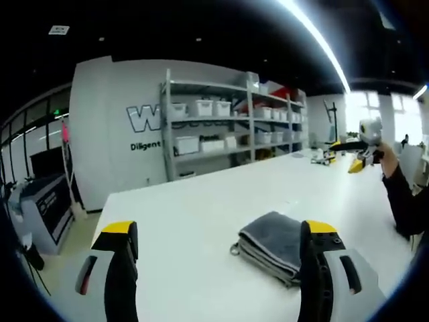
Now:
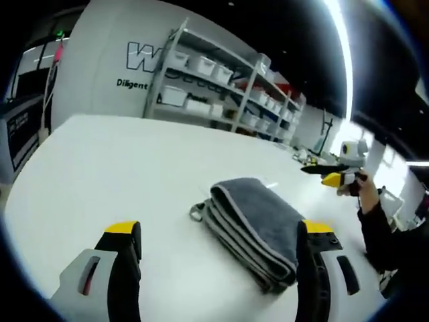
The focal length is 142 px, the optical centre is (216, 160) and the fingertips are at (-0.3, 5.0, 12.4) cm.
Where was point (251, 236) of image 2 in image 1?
[269, 256]
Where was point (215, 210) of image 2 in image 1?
[245, 246]
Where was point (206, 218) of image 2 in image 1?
[241, 252]
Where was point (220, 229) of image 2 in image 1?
[250, 256]
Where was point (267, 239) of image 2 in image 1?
[281, 255]
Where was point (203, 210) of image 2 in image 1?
[238, 247]
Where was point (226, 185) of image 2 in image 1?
[247, 229]
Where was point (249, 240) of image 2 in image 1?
[269, 259]
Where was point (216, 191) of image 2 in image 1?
[241, 234]
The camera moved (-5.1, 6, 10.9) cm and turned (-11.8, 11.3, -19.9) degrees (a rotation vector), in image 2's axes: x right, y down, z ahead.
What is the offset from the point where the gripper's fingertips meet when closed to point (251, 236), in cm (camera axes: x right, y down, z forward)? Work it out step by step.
Match in image 1: (269, 256)
Lens distortion: noticeable, but triangulation still works here
Without the rotation = (269, 256) rotated by (11.8, -11.3, 19.9) degrees = (210, 222)
Parallax in x = 210 − 251 = -41 px
Pixels from centre = 210 − 216 = -6 px
Depth = (focal length × move right − pixels from centre × move ahead) ÷ parallax = (142 × (-5.1) − (-6) × 10.9) ÷ (-41) = (-724.2 − (-65.4)) ÷ (-41) = -658.8 ÷ (-41) = 16.1 cm
Right of the camera ≈ 4.4 cm
Down from the camera ≈ 9.7 cm
Offset = (right, down, depth) − fingertips = (4.4, 9.7, 16.1) − (-0.3, 5.0, 12.4) = (4.7, 4.7, 3.7) cm
Between the fingers? no
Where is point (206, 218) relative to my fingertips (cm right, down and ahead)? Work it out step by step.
Match in image 1: (241, 252)
Lens distortion: noticeable, but triangulation still works here
Without the rotation = (241, 252) rotated by (11.8, -11.3, 19.9) degrees = (187, 214)
Parallax in x = 187 − 206 = -19 px
Pixels from centre = 187 − 216 = -29 px
Depth = (focal length × move right − pixels from centre × move ahead) ÷ parallax = (142 × (-5.1) − (-29) × 10.9) ÷ (-19) = (-724.2 − (-316.1)) ÷ (-19) = -408.1 ÷ (-19) = 21.5 cm
Right of the camera ≈ -1.6 cm
Down from the camera ≈ 9.2 cm
Offset = (right, down, depth) − fingertips = (-1.6, 9.2, 21.5) − (-0.3, 5.0, 12.4) = (-1.3, 4.2, 9.1) cm
Between the fingers? no
